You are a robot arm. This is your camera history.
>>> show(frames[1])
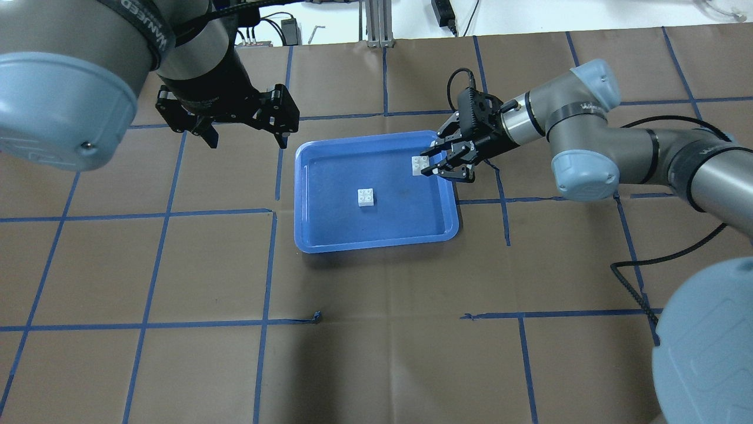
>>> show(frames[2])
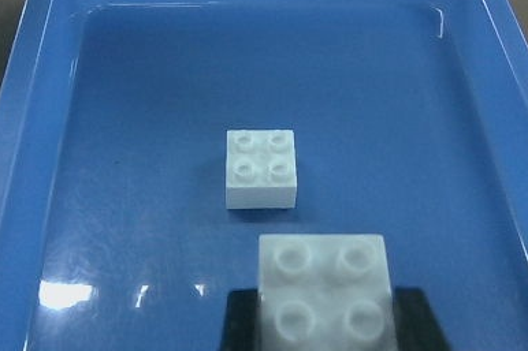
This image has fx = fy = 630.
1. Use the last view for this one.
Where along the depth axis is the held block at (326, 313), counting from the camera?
14.9 centimetres.
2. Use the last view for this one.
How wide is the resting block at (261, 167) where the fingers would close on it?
3.1 centimetres.
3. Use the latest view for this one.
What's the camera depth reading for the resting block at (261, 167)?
28.7 centimetres.
